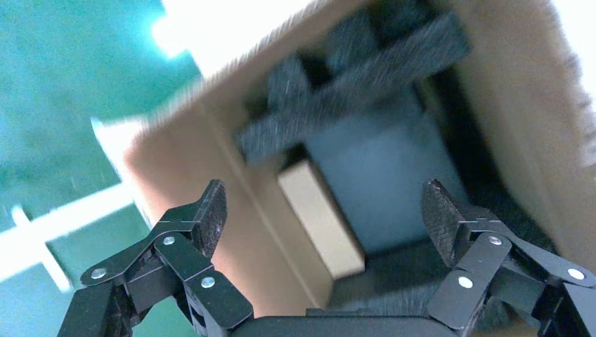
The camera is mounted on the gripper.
farther object (the spot at (x=266, y=245) | the spot at (x=102, y=100)): The spot at (x=102, y=100)
Euclidean the spot at (x=410, y=144)–the spot at (x=102, y=100): 464 mm
nearer to lens (the spot at (x=258, y=290) / the spot at (x=105, y=98)): The spot at (x=258, y=290)
deeper object, the spot at (x=88, y=306) vs the spot at (x=410, y=144): The spot at (x=410, y=144)
camera-to-spot at (x=274, y=240) distance: 391 mm
the spot at (x=105, y=98) ↔ the spot at (x=258, y=290) distance: 377 mm
